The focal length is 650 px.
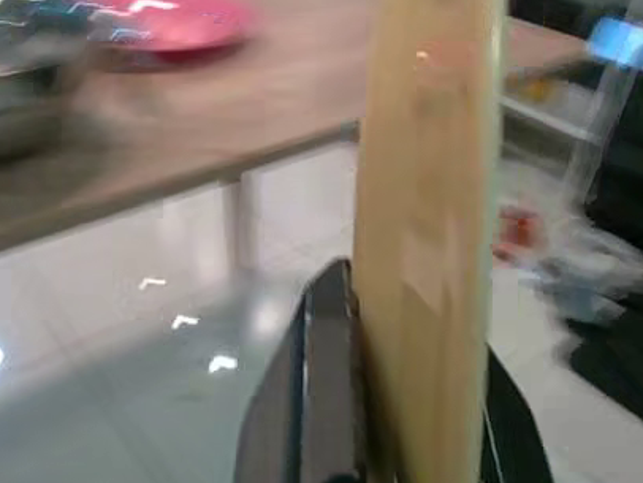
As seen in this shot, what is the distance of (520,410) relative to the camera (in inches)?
3.02

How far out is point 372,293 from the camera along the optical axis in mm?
82

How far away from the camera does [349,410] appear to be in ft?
0.234

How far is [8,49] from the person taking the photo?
0.401m

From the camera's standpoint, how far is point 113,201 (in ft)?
1.157

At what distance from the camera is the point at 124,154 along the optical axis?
379mm

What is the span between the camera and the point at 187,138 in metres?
0.399

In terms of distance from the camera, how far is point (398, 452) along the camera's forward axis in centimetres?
7.2

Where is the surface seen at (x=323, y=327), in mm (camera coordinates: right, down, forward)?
(0, 11, 82)

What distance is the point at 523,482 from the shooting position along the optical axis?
0.228ft
